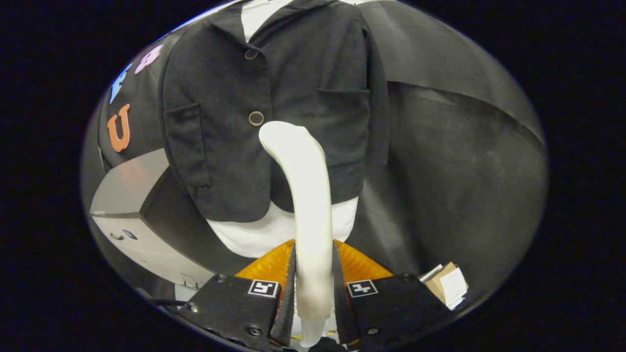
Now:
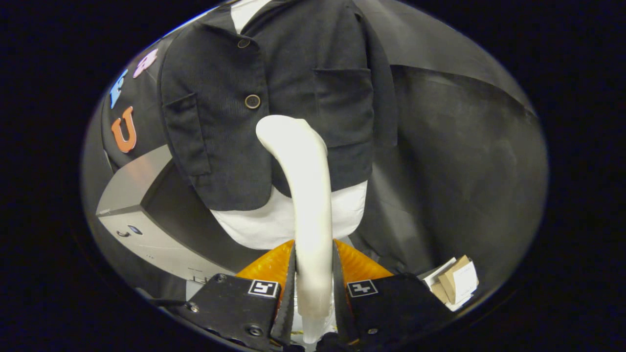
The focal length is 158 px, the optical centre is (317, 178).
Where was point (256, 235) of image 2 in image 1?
[251, 245]
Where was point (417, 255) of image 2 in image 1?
[404, 263]
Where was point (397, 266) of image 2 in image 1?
hidden
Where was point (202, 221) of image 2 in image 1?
[197, 228]
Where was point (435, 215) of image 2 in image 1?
[422, 226]
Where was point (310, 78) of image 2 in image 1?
[312, 98]
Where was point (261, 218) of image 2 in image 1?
[258, 230]
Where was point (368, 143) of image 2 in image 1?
[361, 162]
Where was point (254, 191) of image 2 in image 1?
[252, 205]
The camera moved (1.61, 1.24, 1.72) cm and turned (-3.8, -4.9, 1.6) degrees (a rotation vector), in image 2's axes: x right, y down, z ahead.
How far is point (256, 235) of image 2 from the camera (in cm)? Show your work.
Match in image 1: (251, 245)
Lens distortion: too large to triangulate
Estimated depth ≈ 30.4 cm
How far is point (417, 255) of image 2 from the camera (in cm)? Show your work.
Match in image 1: (404, 263)
Lens distortion: too large to triangulate
Estimated depth ≈ 66.0 cm
